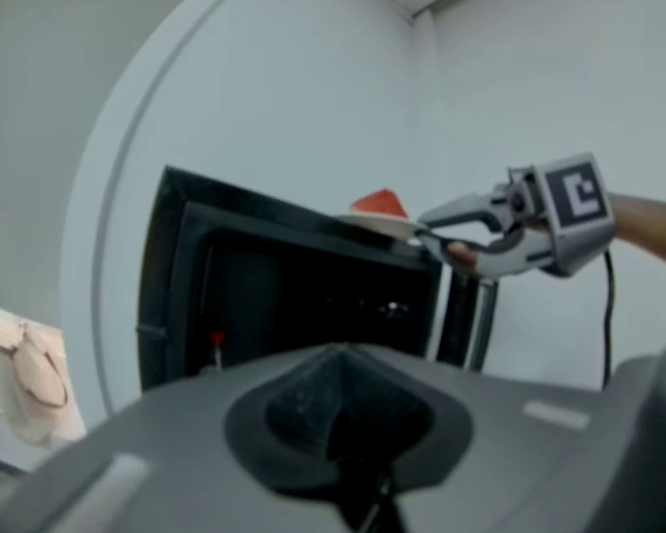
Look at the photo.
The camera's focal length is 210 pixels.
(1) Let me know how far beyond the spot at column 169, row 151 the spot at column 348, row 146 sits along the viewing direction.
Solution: About 25.1 cm.
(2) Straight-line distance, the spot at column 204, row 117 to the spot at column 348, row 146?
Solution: About 44.4 cm.
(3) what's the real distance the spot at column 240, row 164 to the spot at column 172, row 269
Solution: About 44.3 cm.
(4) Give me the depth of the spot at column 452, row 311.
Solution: About 29.3 cm.
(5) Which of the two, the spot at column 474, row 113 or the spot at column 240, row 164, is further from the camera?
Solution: The spot at column 474, row 113.
